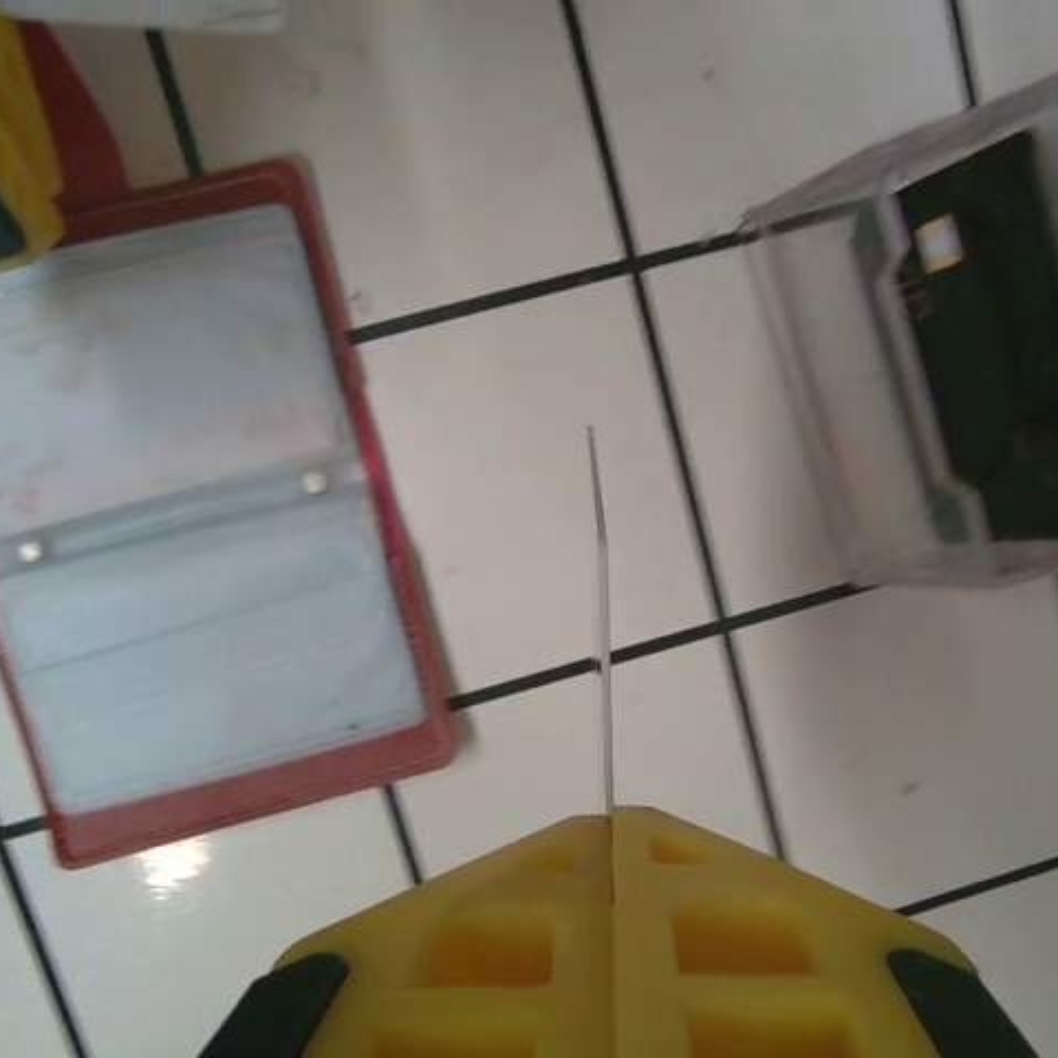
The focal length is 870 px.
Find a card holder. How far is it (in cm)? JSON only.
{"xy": [175, 508], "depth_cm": 21.4}
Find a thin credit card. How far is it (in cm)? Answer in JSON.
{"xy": [605, 620], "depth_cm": 23.7}
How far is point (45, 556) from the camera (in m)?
0.21
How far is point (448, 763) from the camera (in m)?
0.23
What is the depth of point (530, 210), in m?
0.22
